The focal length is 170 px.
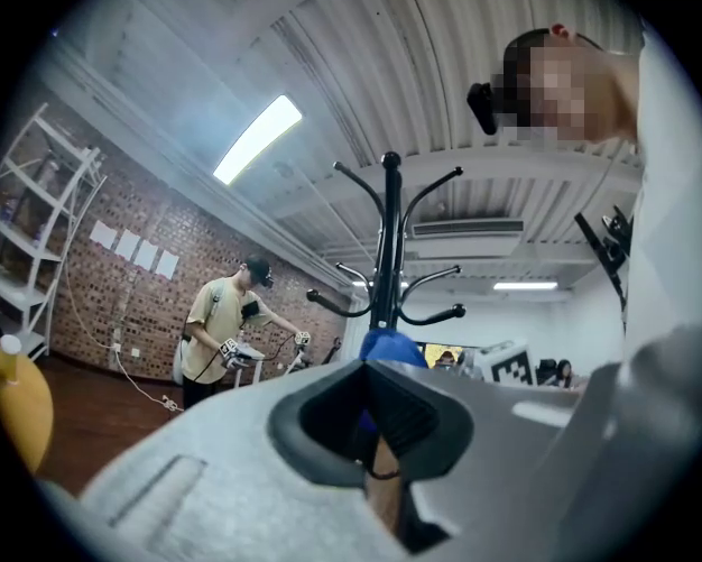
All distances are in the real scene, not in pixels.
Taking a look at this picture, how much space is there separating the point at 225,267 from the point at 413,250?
2622 mm

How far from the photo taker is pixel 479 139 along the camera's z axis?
957mm

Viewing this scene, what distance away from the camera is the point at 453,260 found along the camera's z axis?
235.7cm

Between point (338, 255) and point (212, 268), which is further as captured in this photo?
point (338, 255)

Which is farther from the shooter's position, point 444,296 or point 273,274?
point 444,296

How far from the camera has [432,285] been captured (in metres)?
3.733

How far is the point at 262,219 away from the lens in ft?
6.835

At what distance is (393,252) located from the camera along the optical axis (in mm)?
304

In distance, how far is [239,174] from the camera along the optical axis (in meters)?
1.182

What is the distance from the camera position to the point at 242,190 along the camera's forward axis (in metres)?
2.116

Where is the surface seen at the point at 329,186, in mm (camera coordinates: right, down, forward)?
(-247, -1045, 1726)

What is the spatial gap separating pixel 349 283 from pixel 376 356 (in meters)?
3.845

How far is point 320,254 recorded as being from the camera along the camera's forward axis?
321.9 centimetres

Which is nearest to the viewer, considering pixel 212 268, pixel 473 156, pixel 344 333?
pixel 473 156

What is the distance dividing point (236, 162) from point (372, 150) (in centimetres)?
121.0

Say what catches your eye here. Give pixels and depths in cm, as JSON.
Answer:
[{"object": "cloth", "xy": [389, 347], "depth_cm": 17.8}, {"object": "pole", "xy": [387, 261], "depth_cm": 29.6}]

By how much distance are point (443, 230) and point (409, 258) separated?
0.907 meters

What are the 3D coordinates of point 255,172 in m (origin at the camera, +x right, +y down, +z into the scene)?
(-1.235, -1.387, 1.785)
